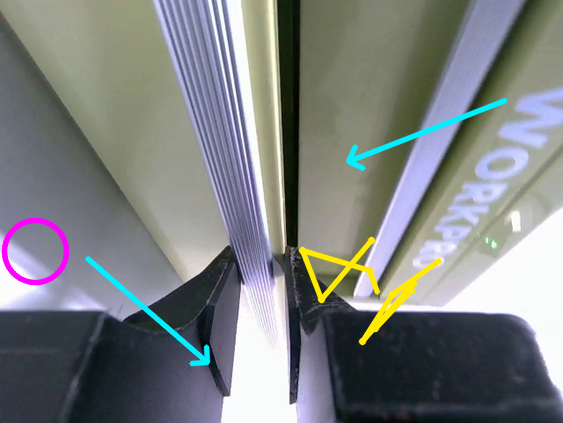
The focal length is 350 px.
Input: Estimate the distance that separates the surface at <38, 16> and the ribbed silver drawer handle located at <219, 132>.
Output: approx. 0.065 m
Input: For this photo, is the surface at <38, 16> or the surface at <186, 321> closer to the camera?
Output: the surface at <186, 321>
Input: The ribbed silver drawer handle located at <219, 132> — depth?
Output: approx. 0.097 m
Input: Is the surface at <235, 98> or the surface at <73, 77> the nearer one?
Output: the surface at <235, 98>
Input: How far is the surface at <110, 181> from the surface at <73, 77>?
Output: approx. 0.057 m
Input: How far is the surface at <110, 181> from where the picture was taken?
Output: approx. 0.167 m
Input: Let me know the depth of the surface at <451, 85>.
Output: approx. 0.106 m
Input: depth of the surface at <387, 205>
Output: approx. 0.168 m
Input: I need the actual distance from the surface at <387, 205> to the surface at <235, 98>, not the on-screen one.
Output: approx. 0.106 m
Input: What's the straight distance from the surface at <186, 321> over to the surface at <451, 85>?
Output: approx. 0.102 m
